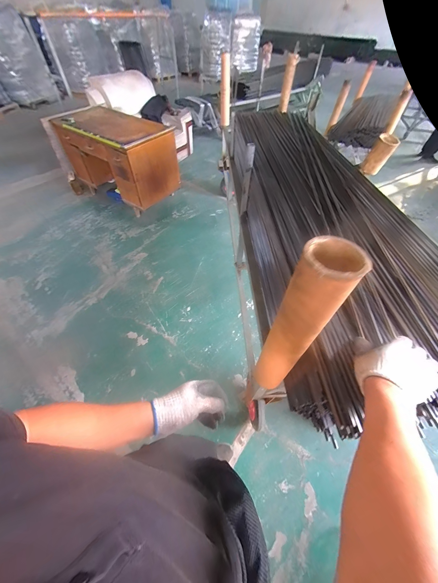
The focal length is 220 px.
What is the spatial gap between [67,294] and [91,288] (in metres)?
0.189

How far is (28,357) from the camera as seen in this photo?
1578 mm

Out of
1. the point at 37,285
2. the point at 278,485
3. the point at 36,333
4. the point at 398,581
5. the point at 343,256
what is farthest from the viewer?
the point at 37,285

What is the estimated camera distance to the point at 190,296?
183.5 centimetres

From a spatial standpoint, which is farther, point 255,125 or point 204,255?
point 204,255

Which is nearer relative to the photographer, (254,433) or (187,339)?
(254,433)

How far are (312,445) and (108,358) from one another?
55.28 inches

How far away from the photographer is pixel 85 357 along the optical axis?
154.6 cm

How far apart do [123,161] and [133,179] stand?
190mm

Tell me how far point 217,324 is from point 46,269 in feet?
5.603

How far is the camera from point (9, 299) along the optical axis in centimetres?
176.8

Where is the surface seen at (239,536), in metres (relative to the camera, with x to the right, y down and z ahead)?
(0.033, 0.394, 0.350)

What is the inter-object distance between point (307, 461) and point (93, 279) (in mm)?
2075

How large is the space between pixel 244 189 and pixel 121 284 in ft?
4.471

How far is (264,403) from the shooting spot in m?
1.135

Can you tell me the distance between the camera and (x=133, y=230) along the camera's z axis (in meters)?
2.437

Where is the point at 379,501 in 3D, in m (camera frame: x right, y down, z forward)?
(0.170, 0.221, 0.229)

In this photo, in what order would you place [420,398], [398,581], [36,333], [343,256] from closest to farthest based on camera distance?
[398,581] → [343,256] → [420,398] → [36,333]

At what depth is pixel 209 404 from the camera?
43.5cm

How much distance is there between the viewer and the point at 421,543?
0.189 meters

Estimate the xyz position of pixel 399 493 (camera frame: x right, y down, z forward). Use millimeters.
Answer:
(186, 209, 225)

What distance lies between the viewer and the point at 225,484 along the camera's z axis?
1.287ft

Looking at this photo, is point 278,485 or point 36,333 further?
point 36,333
